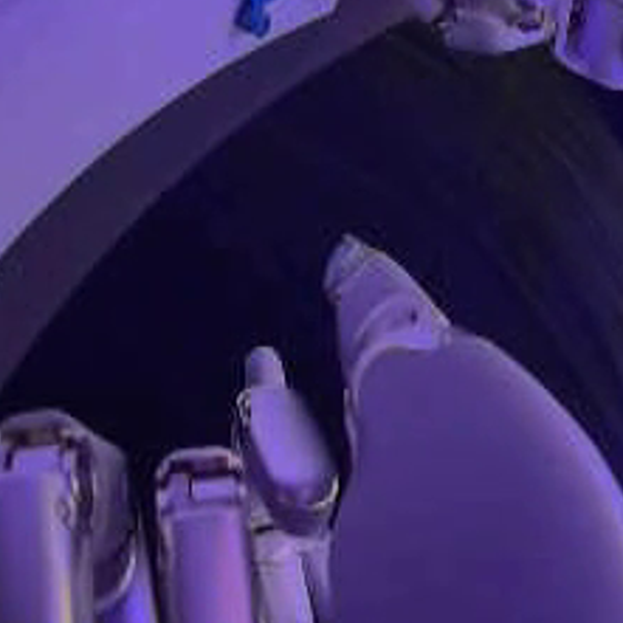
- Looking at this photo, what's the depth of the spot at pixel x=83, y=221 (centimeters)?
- approximately 26 cm
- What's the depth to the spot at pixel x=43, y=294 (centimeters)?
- approximately 25 cm
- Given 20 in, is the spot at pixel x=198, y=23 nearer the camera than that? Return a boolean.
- true
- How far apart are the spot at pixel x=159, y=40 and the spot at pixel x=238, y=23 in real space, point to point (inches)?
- approximately 3 in
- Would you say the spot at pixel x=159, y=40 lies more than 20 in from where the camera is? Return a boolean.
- false
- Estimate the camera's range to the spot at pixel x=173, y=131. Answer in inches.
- approximately 12 in
